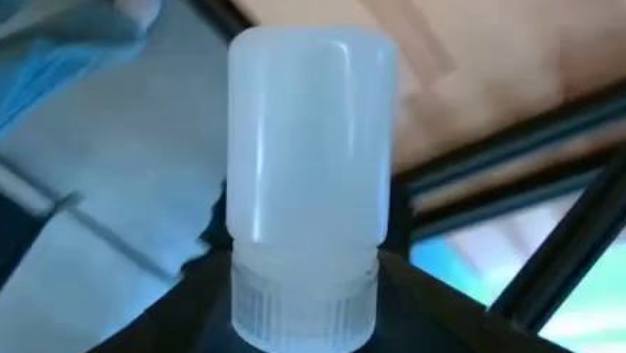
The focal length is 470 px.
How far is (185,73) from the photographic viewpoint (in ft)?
4.457

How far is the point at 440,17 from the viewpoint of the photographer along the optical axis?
321 mm

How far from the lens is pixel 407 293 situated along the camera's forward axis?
3.38 inches

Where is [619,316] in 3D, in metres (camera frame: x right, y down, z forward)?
(0.321, 0.149, 0.525)

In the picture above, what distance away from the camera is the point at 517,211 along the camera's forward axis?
1.336ft

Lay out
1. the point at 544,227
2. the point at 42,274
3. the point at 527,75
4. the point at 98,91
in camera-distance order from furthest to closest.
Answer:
the point at 42,274 > the point at 98,91 > the point at 544,227 > the point at 527,75

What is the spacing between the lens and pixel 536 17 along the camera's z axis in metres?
0.314

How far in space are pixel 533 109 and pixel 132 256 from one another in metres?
2.025

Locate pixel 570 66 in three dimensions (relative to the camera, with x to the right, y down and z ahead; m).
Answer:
(0.171, -0.073, 0.334)

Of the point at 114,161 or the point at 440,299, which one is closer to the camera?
the point at 440,299

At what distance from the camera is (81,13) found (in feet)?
3.489

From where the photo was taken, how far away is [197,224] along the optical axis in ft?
6.190

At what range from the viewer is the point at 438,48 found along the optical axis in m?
0.335

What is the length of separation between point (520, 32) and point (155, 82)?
125.4 cm

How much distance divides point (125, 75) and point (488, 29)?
129.2 centimetres

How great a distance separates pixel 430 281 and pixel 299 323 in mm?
27

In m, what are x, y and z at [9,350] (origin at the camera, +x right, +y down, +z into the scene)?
(-2.018, 1.163, 2.842)

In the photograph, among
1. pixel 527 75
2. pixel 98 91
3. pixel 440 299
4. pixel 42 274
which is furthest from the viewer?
pixel 42 274

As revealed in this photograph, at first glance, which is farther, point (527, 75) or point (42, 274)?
point (42, 274)

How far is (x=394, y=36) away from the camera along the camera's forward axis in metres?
0.333

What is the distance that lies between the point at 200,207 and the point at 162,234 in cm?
30.2

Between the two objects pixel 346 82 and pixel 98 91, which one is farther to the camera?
pixel 98 91
